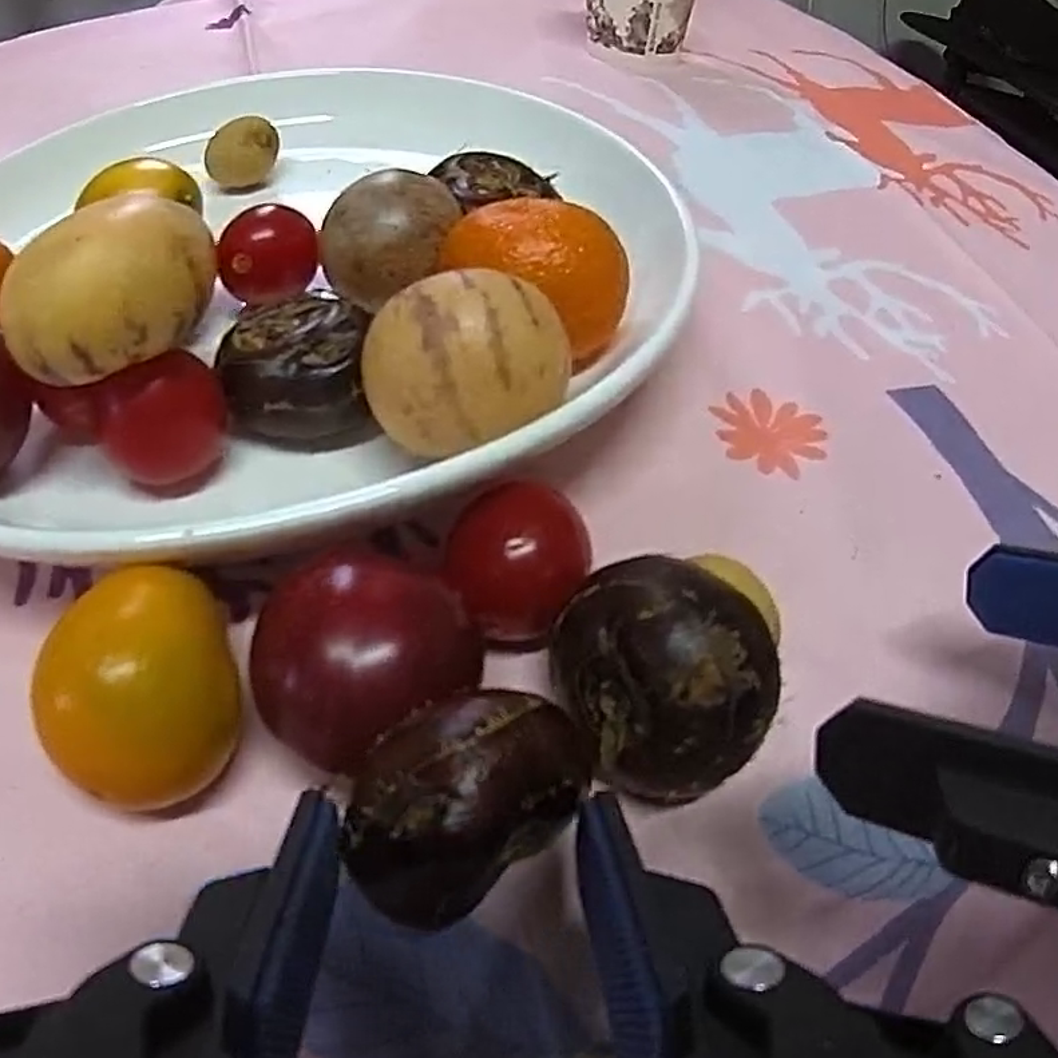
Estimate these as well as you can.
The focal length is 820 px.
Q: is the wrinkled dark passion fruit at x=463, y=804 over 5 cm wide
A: no
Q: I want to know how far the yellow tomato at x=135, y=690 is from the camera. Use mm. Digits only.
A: 125
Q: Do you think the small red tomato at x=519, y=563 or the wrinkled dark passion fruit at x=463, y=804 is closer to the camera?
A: wrinkled dark passion fruit
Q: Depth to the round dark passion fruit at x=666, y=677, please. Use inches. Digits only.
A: 4.9
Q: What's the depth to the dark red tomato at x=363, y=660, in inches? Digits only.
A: 5.0
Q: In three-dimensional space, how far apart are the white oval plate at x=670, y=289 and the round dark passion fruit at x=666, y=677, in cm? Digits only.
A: 10.9
